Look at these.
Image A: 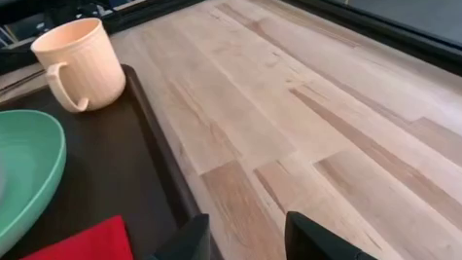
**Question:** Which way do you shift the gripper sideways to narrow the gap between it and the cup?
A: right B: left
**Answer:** B

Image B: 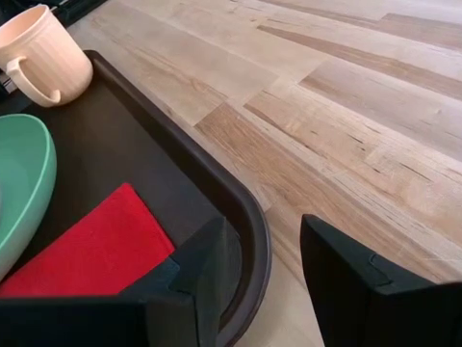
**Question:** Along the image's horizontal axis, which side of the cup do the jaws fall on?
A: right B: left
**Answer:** A

